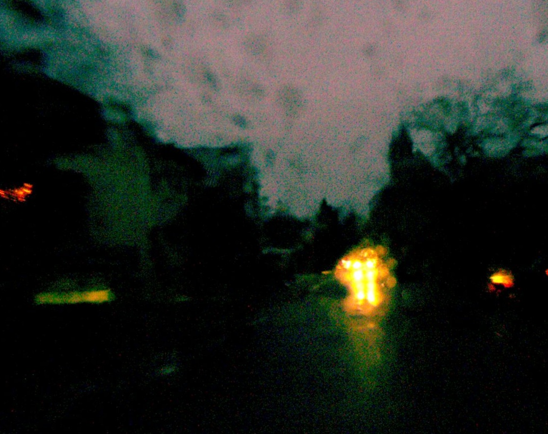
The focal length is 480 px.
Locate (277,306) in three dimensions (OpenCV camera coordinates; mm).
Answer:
(136, 3262, 17332)

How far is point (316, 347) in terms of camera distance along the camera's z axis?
9.12 meters

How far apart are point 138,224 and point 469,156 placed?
19117mm

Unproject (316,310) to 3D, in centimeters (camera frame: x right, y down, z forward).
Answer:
(143, 311, 1568)

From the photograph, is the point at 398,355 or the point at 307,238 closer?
the point at 398,355

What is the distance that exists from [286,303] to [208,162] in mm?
22641

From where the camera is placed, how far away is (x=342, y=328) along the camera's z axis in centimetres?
1158

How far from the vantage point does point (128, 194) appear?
19915 mm

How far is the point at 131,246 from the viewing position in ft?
65.2

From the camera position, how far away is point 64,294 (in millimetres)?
15917

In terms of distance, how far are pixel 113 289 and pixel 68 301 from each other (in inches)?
52.6

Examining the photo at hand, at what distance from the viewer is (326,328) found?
11632 millimetres

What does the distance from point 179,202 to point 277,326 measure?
48.6ft

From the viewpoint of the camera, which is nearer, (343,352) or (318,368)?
(318,368)

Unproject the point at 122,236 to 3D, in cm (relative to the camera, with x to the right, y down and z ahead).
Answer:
(-583, 84, 1986)

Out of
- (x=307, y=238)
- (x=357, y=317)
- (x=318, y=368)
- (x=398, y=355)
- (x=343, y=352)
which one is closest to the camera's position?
(x=318, y=368)

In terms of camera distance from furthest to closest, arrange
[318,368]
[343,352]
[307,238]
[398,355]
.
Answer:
[307,238], [343,352], [398,355], [318,368]

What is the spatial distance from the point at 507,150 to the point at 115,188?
24352mm

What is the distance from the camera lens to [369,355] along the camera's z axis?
8.02m

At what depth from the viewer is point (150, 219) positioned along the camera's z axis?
21.1 meters

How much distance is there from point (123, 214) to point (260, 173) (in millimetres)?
9496

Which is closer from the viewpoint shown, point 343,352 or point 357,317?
point 343,352

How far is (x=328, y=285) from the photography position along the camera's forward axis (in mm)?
30070
